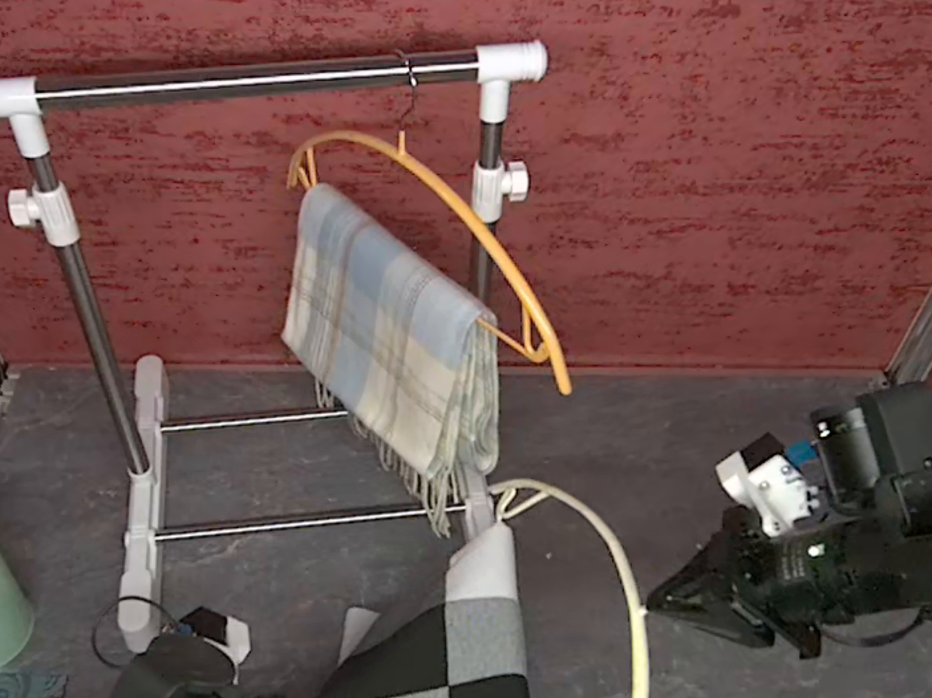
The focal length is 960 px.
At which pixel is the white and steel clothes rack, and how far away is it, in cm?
(132, 400), 115.5 cm
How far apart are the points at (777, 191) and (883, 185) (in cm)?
11.3
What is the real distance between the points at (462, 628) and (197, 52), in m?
0.608
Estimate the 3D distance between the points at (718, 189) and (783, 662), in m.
0.514
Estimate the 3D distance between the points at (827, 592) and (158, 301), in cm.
87.4
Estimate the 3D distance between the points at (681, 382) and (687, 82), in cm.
39.0
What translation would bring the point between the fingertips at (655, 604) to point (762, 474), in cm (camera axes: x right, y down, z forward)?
6.6, -9.4, -3.1
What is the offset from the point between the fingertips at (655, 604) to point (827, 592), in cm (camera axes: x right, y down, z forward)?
7.2, -2.5, -12.1
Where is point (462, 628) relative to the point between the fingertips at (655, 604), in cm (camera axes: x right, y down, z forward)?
-13.3, 3.4, 9.8
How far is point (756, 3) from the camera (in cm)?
90.1
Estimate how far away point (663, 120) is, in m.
0.990
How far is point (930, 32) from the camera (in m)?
0.927
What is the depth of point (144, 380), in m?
1.189
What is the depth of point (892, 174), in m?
1.047
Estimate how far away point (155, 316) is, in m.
1.209
